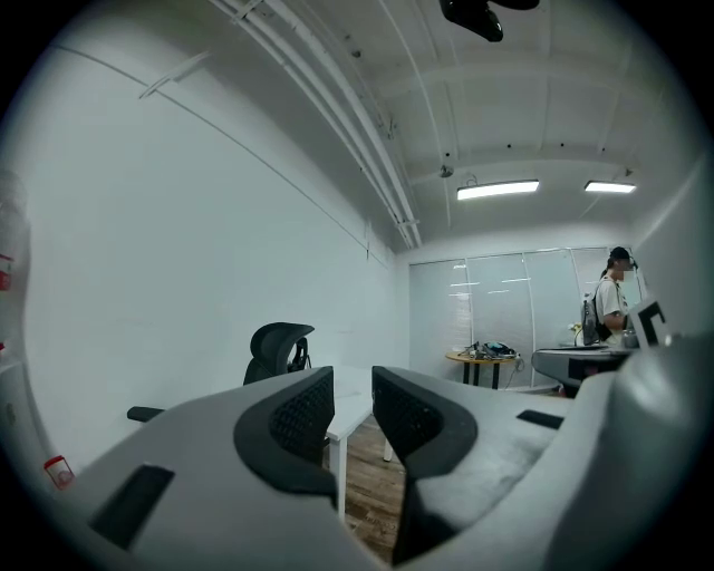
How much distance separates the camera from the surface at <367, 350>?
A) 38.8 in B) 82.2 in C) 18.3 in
B
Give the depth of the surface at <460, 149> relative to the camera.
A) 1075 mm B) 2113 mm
B
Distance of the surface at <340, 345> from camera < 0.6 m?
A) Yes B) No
B
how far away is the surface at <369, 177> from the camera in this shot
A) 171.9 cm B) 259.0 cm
A
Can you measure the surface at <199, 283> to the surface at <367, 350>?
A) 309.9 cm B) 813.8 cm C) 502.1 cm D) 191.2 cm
D
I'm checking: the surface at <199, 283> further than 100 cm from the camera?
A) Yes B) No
B
